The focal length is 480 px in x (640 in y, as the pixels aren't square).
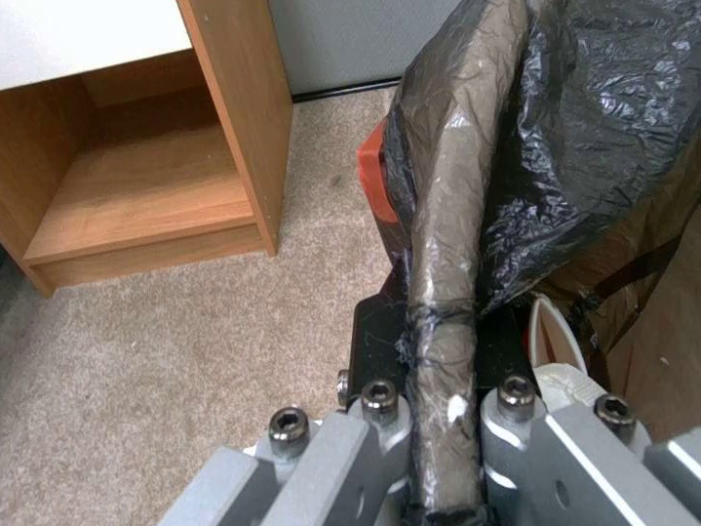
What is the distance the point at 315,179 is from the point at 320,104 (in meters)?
0.17

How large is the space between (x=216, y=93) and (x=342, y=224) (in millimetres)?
255

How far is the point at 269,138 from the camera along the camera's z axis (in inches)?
31.30

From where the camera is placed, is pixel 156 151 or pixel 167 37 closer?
pixel 167 37

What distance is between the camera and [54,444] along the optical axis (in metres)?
0.67

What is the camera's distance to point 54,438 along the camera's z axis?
673mm

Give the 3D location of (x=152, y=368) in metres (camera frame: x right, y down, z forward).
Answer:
(-0.280, 0.112, 0.702)

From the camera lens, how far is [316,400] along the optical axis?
0.62m

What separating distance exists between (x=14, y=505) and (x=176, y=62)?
0.59 m

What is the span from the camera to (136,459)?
63.2 centimetres

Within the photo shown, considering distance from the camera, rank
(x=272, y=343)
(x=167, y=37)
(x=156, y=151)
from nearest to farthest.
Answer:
(x=167, y=37)
(x=272, y=343)
(x=156, y=151)

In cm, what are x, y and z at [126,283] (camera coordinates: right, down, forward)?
(-36.1, 2.4, 79.7)

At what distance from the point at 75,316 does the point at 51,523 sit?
25.3 cm

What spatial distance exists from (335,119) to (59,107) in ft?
1.60

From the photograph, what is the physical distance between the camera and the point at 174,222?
0.75 m

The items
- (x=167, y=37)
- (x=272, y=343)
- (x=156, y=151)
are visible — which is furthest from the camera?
(x=156, y=151)

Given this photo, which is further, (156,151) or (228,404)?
(156,151)

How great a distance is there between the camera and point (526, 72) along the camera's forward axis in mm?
133

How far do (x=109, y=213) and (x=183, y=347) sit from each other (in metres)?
0.23

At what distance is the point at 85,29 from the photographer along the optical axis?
56.0cm

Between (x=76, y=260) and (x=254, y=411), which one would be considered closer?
(x=254, y=411)

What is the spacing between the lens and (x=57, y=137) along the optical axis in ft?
2.80

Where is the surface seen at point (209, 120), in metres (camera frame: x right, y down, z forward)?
(-0.252, -0.193, 0.872)
